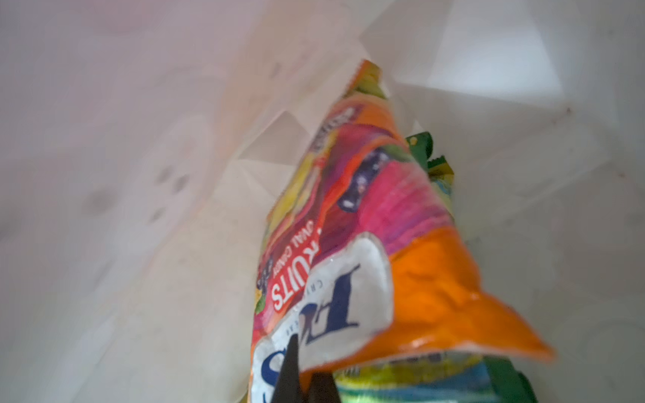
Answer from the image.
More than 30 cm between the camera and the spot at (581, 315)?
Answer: no
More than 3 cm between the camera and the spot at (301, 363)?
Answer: yes
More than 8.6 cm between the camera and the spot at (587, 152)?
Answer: yes
